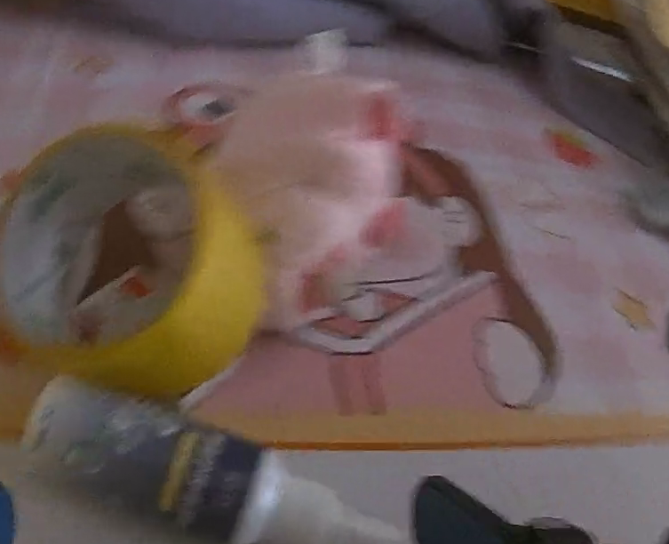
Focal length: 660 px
**Question:** What's the distance to the point at (577, 219) from the camera position? Tell me briefly.
**Answer:** Somewhere near 367 mm.

**Question:** What's the distance to the bottle at (167, 465) from the camera position? Tell me briefly.
**Answer:** Somewhere near 177 mm.

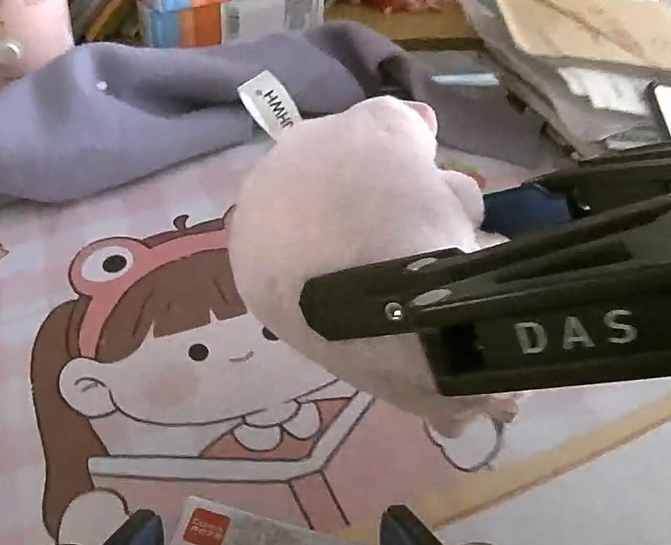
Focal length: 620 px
**Question:** What's the distance to the point at (40, 407) from the camera position? Tell me briefly.
**Answer:** Somewhere near 250 mm.

**Question:** What's the distance to the point at (264, 542) from the camera position? Tell me briefly.
**Answer:** Somewhere near 122 mm.

